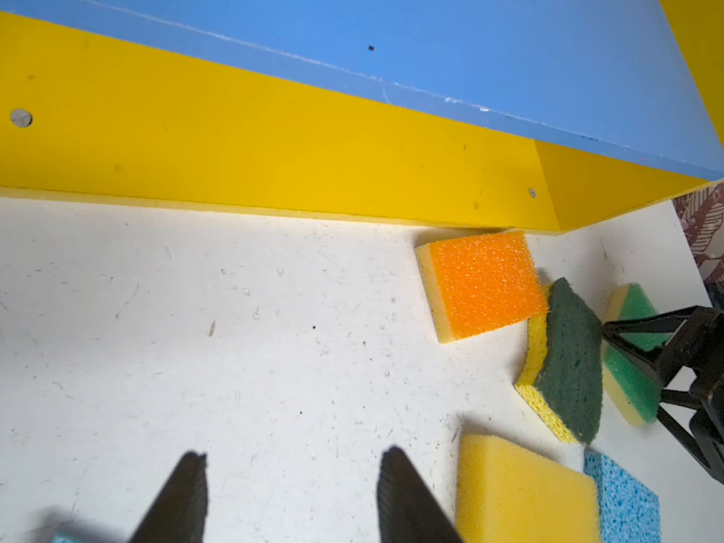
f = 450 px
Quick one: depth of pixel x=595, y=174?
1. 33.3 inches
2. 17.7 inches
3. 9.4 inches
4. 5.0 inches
2

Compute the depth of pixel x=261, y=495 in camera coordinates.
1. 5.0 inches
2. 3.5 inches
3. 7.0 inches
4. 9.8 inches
4

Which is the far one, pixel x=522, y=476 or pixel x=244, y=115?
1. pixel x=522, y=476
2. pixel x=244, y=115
1

